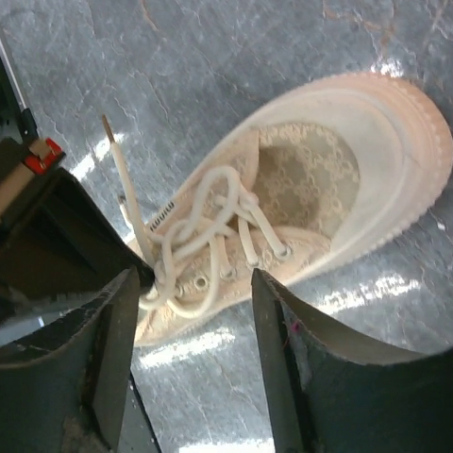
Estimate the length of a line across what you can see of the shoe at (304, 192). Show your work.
Actual span ≈ 16.8 cm
Opposite edges: (133, 240), (452, 152)
Apparent span = √((452 − 133)² + (240 − 152)²) = 331 px
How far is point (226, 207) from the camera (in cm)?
19.6
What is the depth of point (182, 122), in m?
0.277
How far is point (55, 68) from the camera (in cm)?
36.1
